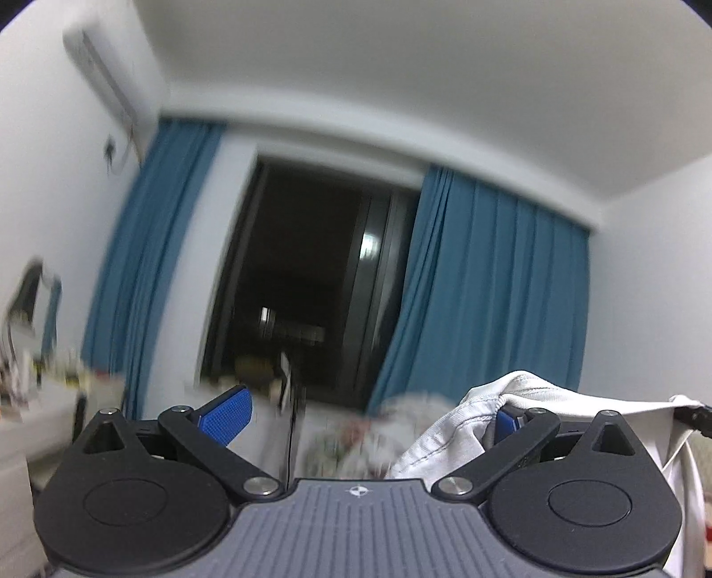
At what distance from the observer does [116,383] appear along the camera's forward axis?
3.520 ft

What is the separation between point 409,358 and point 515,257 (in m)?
0.940

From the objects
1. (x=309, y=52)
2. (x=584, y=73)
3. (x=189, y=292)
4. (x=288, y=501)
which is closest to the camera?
(x=288, y=501)

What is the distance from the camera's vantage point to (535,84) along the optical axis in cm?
122.9

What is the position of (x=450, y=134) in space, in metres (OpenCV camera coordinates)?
(0.562, -1.109, 1.811)

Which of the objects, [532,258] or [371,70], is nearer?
[371,70]

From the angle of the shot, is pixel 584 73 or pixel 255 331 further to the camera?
pixel 255 331

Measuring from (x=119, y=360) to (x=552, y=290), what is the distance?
8.912 ft

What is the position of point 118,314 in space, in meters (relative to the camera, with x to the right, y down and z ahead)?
(-1.362, 0.016, 1.501)

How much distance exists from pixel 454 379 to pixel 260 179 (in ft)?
5.571

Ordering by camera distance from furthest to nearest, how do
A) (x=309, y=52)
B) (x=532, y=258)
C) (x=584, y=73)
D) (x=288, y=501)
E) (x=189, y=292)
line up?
(x=532, y=258) > (x=189, y=292) > (x=309, y=52) > (x=584, y=73) > (x=288, y=501)

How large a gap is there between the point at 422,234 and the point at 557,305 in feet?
3.480

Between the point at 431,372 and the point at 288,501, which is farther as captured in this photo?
the point at 431,372

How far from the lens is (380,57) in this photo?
133.0 centimetres

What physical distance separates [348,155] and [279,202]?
0.526 m

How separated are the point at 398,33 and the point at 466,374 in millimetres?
1869

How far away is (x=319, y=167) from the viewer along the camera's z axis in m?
1.982

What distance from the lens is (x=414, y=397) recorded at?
1601 millimetres

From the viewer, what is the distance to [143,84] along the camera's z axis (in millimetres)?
1158

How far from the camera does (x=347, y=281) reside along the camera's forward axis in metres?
1.978

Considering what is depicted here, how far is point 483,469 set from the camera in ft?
0.216

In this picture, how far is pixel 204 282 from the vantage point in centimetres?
174.4

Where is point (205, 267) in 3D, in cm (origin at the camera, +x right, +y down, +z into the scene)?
(-88.9, -25.5, 175.1)
